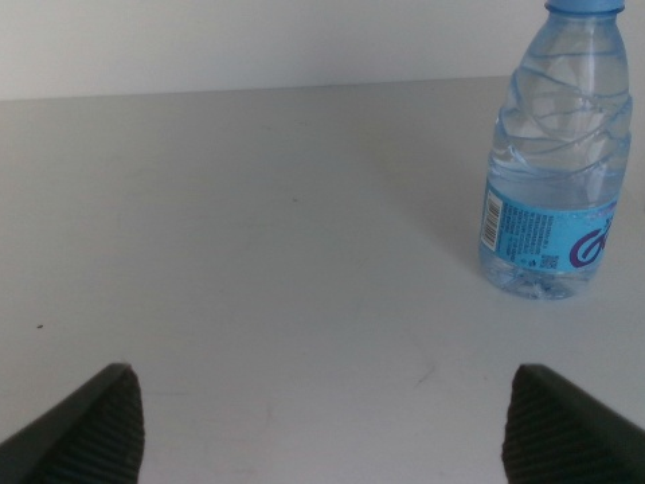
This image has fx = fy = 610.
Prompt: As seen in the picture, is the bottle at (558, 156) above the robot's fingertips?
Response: yes

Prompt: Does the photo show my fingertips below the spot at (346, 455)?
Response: no

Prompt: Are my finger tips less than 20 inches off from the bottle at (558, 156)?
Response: yes

